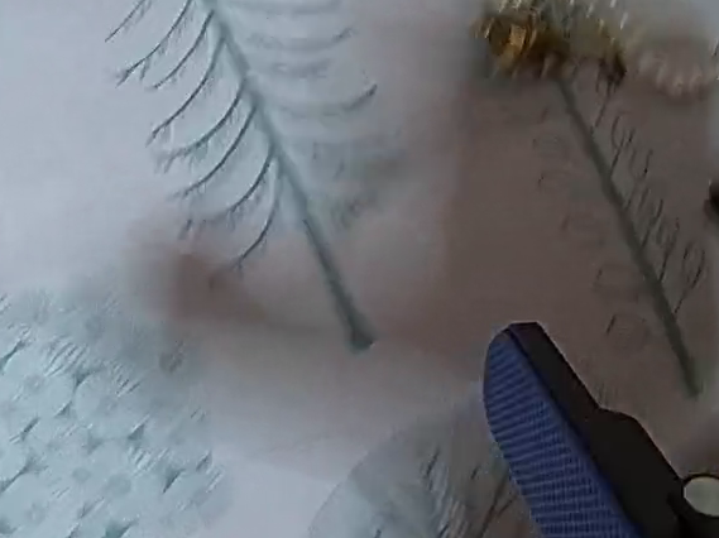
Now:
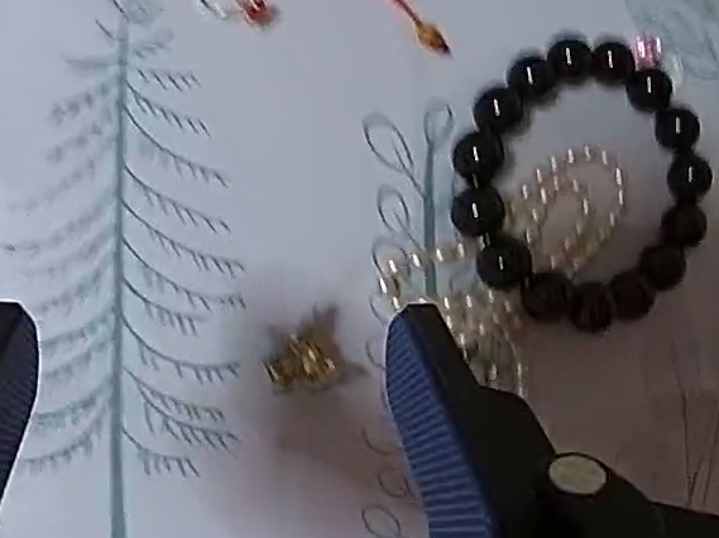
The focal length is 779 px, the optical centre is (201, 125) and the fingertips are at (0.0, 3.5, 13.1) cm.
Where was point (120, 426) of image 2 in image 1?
[301, 191]
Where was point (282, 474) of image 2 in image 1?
[460, 171]
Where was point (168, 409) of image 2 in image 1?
[336, 154]
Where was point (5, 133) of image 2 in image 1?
out of view
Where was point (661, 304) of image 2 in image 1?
out of view
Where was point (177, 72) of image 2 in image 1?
out of view
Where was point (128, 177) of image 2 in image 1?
out of view
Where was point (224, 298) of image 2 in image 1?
[337, 36]
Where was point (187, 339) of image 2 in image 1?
[323, 84]
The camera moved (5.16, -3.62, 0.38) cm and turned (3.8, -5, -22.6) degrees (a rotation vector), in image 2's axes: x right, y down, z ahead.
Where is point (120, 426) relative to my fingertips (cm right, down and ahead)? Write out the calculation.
Match in image 1: (301, 191)
Lens distortion: significant, but it mostly cancels in the depth
Corrected for the turn = (301, 191) rotated by (-3.8, 5, 22.6) degrees = (326, 291)
Shift in x = 326 - 120 = 206 px
Pixels from centre = 326 - 201 = 125 px
Depth = (focal length × move right - pixels from centre × move ahead) / shift = (779 × 5.16 - 125 × 0.38) / 206 = (4019.64 - 47.5) / 206 = 3972.14 / 206 = 19.3 cm
Right of the camera ≈ -2.1 cm
Down from the camera ≈ 7.9 cm
Offset = (right, down, depth) - fingertips = (-2.1, 7.9, 19.3) - (0.0, 3.5, 13.1) = (-2.1, 4.4, 6.2) cm
Between the fingers? no
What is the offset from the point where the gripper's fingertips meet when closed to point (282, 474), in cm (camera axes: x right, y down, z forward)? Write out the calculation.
Match in image 1: (460, 171)
Lens distortion: significant, but it mostly cancels in the depth
Corrected for the turn = (460, 171) rotated by (-3.8, 5, 22.6) degrees = (489, 338)
Shift in x = 489 - 282 = 207 px
Pixels from centre = 489 - 201 = 288 px
Depth = (focal length × move right - pixels from centre × move ahead) / shift = (779 × 5.16 - 288 × 0.38) / 207 = (4019.64 - 109.44) / 207 = 3910.2 / 207 = 18.9 cm
Right of the camera ≈ 2.1 cm
Down from the camera ≈ 9.1 cm
Offset = (right, down, depth) - fingertips = (2.1, 9.1, 18.9) - (0.0, 3.5, 13.1) = (2.1, 5.6, 5.8) cm
Between the fingers? no
